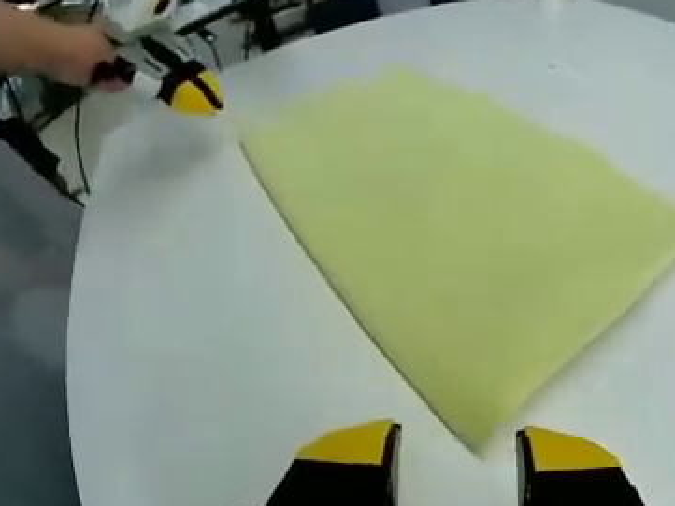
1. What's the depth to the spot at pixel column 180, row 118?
Approx. 549 mm
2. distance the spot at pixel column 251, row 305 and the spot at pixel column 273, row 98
Approx. 344 mm
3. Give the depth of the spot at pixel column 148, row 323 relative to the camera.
Approx. 255 mm
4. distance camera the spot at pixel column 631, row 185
Approx. 220 mm
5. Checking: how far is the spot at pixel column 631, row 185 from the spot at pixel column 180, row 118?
Approx. 579 mm
